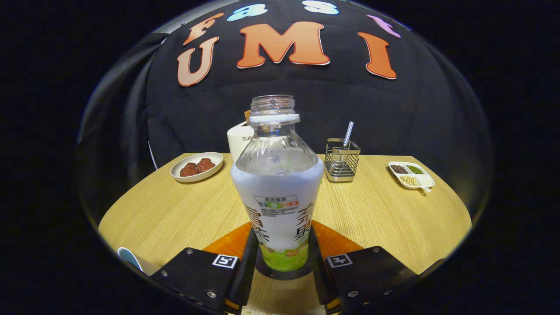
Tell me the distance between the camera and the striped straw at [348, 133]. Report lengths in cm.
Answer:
approximately 36.7 centimeters
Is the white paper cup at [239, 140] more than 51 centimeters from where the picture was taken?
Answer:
no
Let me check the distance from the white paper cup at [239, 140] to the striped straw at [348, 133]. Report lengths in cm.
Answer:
approximately 29.1 centimeters
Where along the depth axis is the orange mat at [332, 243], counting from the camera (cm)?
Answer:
approximately 9.4 centimeters
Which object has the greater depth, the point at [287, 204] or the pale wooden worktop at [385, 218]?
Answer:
the pale wooden worktop at [385, 218]
